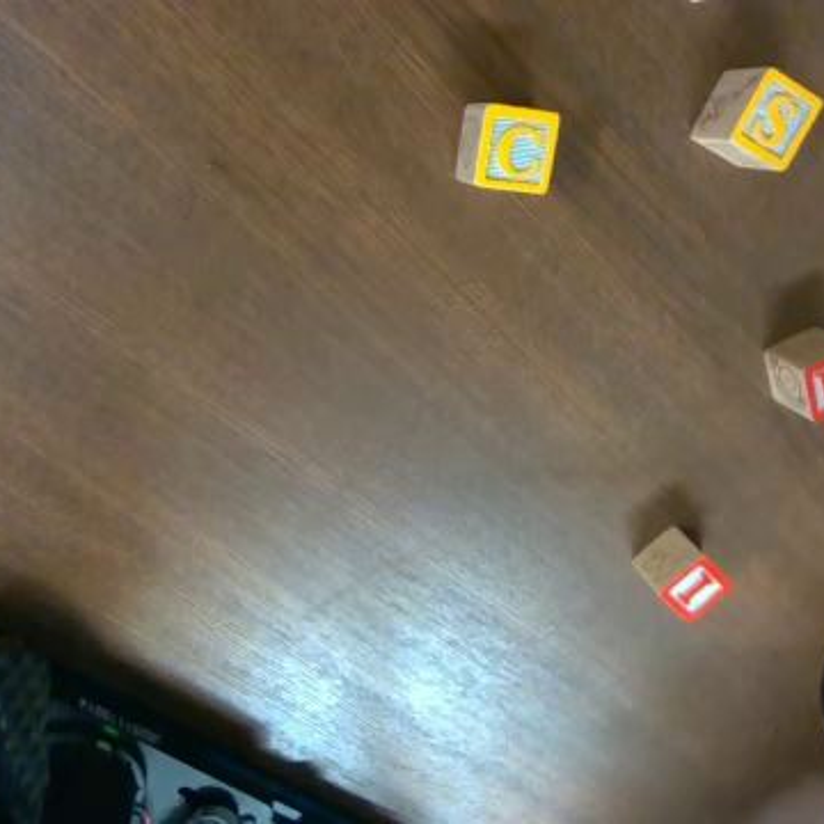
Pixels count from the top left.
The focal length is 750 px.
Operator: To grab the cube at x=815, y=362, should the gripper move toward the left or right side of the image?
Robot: right
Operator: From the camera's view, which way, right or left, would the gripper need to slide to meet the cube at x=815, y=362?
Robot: right
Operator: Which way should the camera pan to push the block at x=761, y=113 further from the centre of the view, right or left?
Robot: left
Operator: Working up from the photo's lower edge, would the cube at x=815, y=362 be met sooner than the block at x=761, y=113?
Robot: yes
